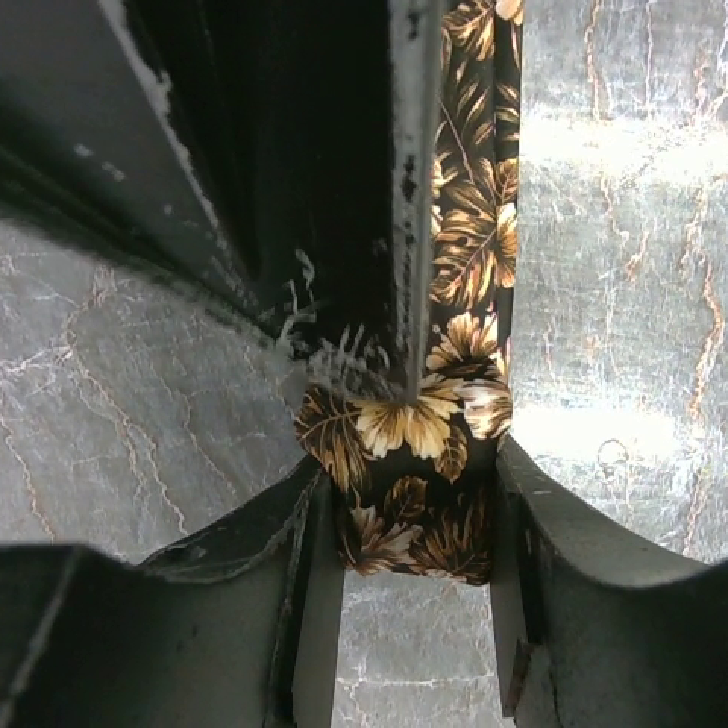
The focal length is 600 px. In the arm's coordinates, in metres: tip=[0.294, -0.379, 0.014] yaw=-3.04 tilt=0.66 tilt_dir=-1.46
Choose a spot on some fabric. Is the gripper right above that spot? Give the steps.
Fabric: at (408, 466)
Going straight down, the gripper lands at: (419, 440)
Error right in the picture ≈ -0.001 m
Error up in the picture ≈ 0.006 m, after correcting for the viewing angle (in raw pixels, the point is below the landing spot)
Picture right, in the arm's axes = (cos(yaw), sin(yaw)) = (cos(-3.04), sin(-3.04)) = (-0.995, -0.101)
Picture up, in the arm's axes = (-sin(yaw), cos(yaw)) = (0.101, -0.995)
Move = error right * picture right + error up * picture up = -0.001 * (-0.995, -0.101) + 0.006 * (0.101, -0.995) = (0.002, -0.006) m
Target = tip + move = (0.294, -0.379) + (0.002, -0.006) = (0.296, -0.385) m
Length of the move = sqrt(0.002^2 + (-0.006)^2) = 0.006 m
Lined up (within 0.02 m)? 0.006 < 0.02, so yes
